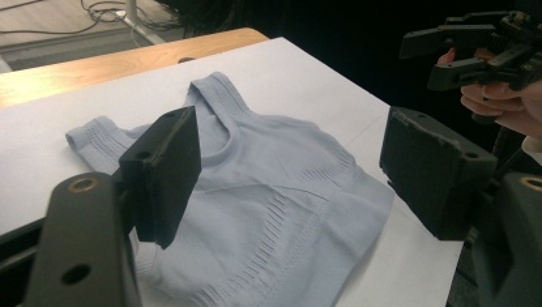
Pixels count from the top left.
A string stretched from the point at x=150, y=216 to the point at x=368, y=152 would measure 0.42 metres.
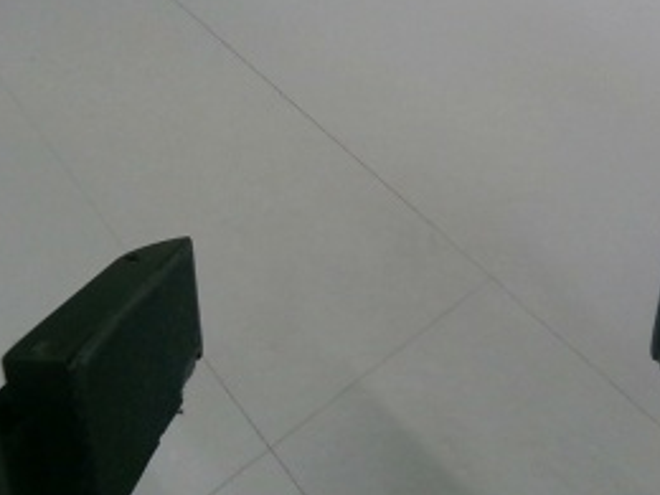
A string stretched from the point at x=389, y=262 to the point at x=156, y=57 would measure 0.15 metres.
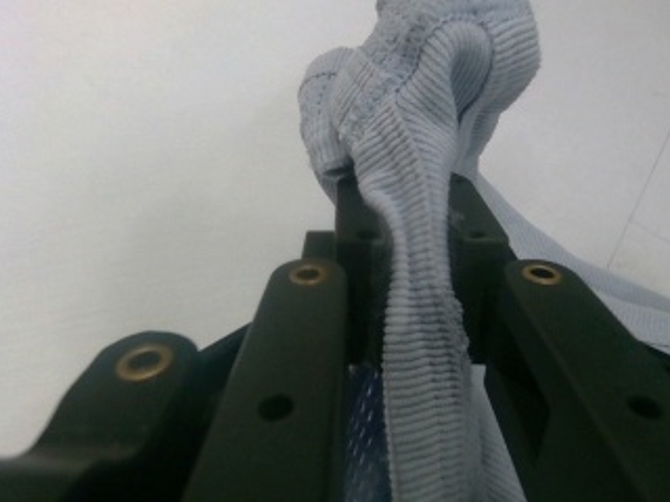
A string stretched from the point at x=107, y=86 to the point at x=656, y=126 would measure 0.26 metres.
